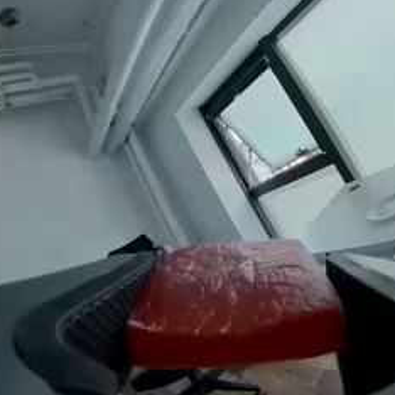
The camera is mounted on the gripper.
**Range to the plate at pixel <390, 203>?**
0.67 metres.

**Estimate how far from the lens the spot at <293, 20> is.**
1.21 metres.

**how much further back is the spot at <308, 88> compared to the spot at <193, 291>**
1.28 metres.

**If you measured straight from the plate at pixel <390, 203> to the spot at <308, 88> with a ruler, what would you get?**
1.01 metres.

